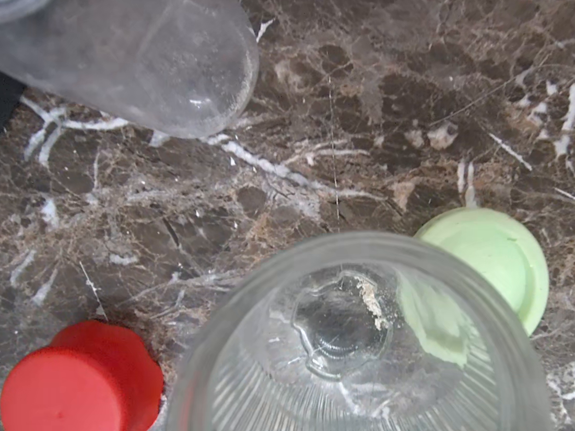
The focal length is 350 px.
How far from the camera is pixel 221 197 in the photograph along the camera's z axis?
21.1 centimetres

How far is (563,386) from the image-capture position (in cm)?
17.3

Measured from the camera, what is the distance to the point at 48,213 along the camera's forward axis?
9.09 inches

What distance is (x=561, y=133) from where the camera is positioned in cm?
17.2

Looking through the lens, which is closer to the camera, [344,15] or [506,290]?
[506,290]

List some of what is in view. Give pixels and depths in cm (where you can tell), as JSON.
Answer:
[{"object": "ribbed jar", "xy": [347, 397]}, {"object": "plain jar", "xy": [130, 35]}, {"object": "green lid", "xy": [495, 256], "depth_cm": 17.2}, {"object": "red lid", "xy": [71, 397], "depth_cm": 19.7}]

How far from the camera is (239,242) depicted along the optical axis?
210 millimetres

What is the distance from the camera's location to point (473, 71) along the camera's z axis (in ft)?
0.59

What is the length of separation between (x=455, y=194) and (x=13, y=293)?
260 mm

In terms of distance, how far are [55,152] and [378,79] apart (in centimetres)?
18.3

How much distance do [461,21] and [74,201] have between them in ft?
0.77

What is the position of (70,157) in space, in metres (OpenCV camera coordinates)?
(-0.116, -0.028, 0.227)

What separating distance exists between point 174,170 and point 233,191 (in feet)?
0.11

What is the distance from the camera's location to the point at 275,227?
20.6cm

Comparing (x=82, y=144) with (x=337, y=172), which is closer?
(x=337, y=172)

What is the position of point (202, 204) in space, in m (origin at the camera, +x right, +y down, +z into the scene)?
(-0.045, -0.005, 0.213)

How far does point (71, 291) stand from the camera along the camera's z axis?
230 millimetres
